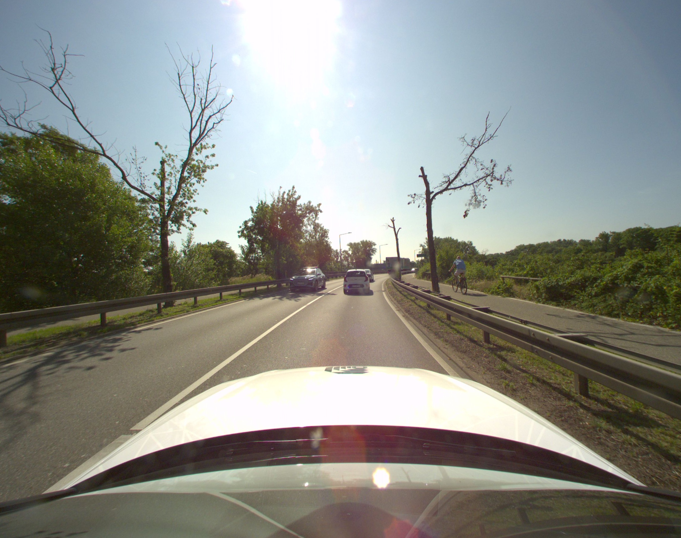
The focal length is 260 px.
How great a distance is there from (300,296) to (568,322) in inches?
452

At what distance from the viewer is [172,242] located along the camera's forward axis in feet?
59.5

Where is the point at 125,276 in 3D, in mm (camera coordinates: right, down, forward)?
(-11245, 416, 13672)

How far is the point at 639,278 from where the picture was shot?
5.70 meters

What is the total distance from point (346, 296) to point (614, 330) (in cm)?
1056

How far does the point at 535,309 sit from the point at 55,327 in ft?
43.7

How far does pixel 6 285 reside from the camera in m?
10.1

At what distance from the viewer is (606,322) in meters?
5.59

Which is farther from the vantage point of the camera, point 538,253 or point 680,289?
point 538,253

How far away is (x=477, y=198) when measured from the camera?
975 cm

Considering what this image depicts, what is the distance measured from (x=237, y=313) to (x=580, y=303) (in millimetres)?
10408

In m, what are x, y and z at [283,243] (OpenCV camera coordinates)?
(-5.20, -2.28, 23.59)

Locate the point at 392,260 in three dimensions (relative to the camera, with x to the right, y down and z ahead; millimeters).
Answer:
(10707, -1781, 53202)

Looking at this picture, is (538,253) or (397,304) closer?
(397,304)

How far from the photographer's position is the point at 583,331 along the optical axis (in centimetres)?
509

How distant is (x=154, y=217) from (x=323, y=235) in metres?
35.5

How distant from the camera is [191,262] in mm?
19618

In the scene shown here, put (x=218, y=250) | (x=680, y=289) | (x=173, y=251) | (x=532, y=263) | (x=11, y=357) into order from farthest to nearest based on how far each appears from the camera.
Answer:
(x=218, y=250)
(x=173, y=251)
(x=532, y=263)
(x=680, y=289)
(x=11, y=357)

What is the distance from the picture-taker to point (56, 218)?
34.5 feet

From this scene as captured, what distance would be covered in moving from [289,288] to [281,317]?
1250 centimetres

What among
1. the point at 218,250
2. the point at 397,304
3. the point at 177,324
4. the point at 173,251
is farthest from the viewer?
the point at 218,250

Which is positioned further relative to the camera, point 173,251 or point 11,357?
point 173,251

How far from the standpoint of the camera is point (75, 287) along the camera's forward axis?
465 inches
